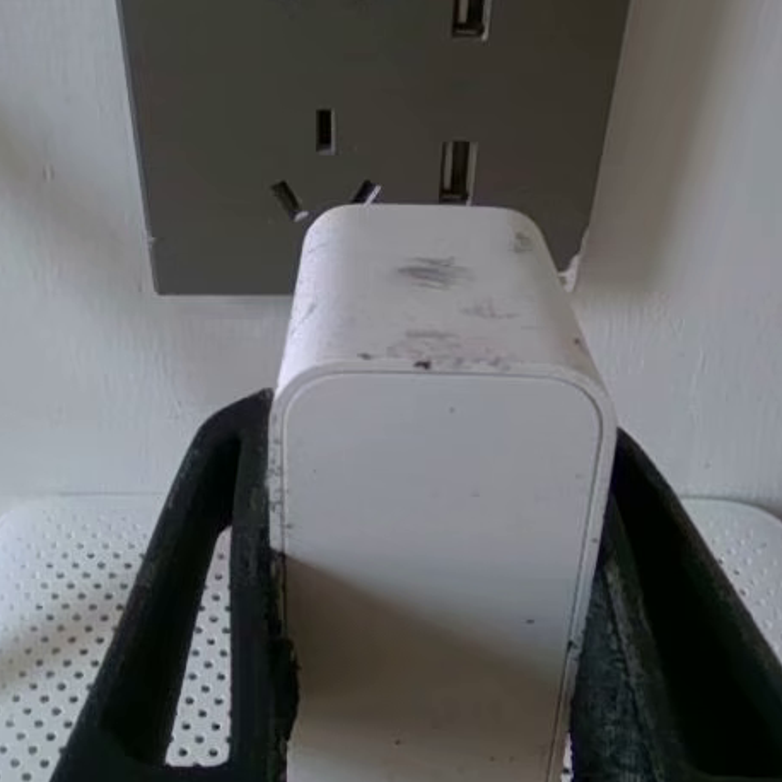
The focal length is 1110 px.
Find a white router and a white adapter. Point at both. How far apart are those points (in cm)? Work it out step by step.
White router: at (62, 548), depth ~ 25.9 cm
White adapter: at (441, 412), depth ~ 9.5 cm
Gap across the image ~ 7.3 cm
Depth gap = 25.9 - 9.5 = 16.4 cm
Straight-line distance = sqrt(gap across the image**2 + depth gap**2) = sqrt(7.3**2 + 16.4**2) = 18.0 cm
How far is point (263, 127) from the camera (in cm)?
18.6
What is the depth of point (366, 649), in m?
0.108
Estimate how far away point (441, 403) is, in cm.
9.4
